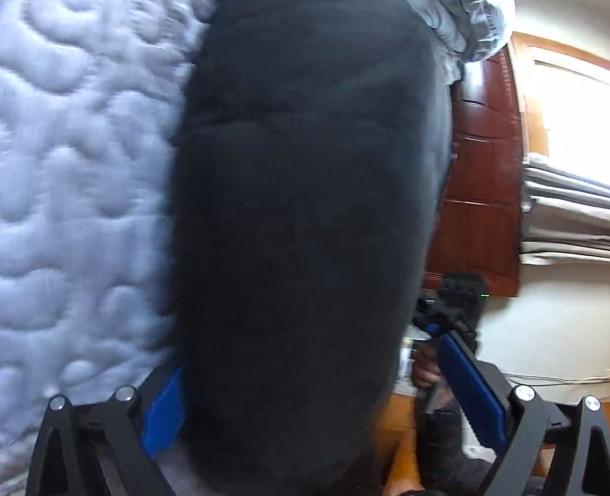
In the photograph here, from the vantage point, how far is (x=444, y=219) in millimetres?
1315

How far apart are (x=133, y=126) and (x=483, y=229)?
1.544m

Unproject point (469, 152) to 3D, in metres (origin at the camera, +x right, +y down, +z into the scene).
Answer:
(0.849, -0.515, 1.238)

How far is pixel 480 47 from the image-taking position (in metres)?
0.792

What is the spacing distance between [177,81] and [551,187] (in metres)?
1.639

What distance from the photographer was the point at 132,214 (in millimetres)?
116

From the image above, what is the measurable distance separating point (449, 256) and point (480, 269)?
0.202 meters

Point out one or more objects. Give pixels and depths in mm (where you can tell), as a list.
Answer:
- black pants [301,233]
- quilted bed [50,187]
- dark wooden headboard [479,178]: 1241 mm

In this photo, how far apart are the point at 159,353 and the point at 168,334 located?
0.042 ft

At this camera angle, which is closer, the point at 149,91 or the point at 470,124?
the point at 149,91

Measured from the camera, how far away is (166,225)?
0.450ft

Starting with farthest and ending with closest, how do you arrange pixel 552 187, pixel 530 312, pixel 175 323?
pixel 530 312
pixel 552 187
pixel 175 323

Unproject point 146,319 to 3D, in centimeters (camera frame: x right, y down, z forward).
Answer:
(-8.4, 3.6, 12.8)

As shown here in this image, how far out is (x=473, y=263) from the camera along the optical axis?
1302mm

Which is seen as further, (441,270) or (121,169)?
(441,270)

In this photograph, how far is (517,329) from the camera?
1.355 meters

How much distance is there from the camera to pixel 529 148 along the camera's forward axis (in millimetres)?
1201

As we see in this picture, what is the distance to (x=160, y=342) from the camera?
0.138 metres
